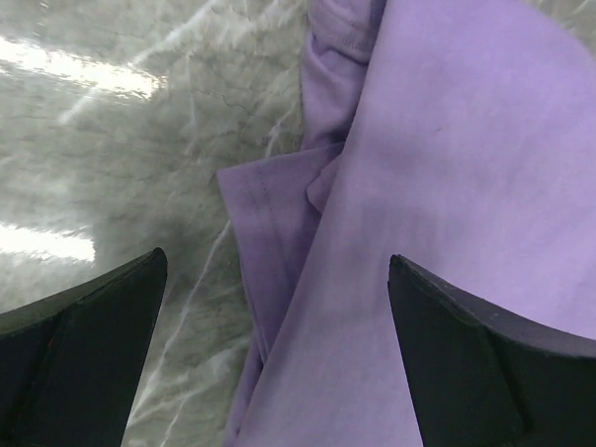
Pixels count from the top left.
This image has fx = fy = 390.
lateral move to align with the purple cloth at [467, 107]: right by 8.5 cm
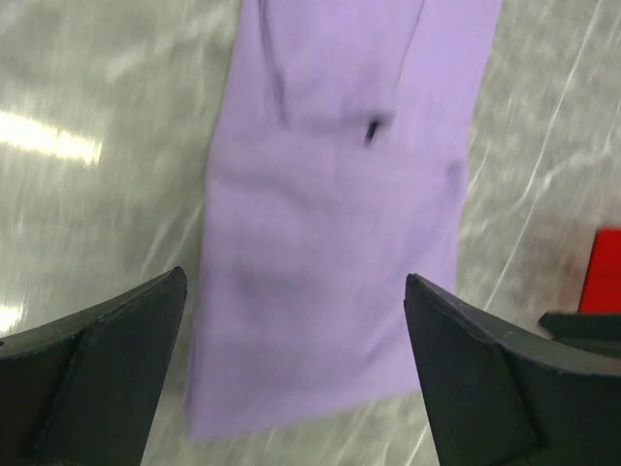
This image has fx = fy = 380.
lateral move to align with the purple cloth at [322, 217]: right by 1.4 cm
